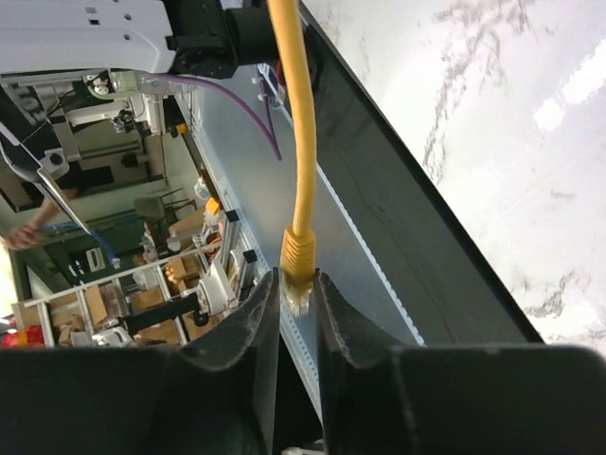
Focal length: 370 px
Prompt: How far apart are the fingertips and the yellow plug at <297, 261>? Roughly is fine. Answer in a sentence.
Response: The straight-line distance between the gripper tips and the yellow plug at <297, 261> is 2 centimeters.

